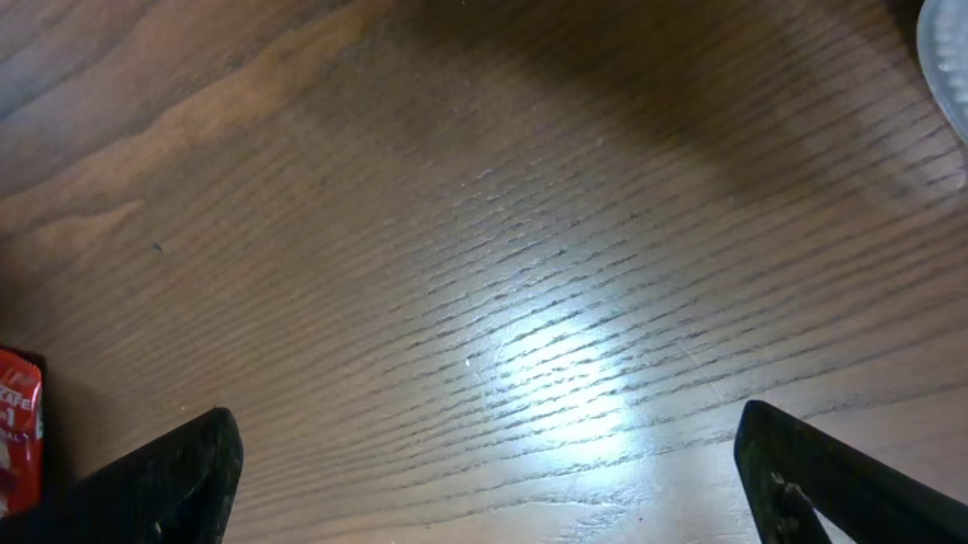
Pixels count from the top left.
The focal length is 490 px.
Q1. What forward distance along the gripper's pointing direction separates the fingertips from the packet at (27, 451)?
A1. 0.102 meters

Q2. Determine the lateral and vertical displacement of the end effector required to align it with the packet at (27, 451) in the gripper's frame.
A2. 0.216 meters to the left / 0.104 meters down

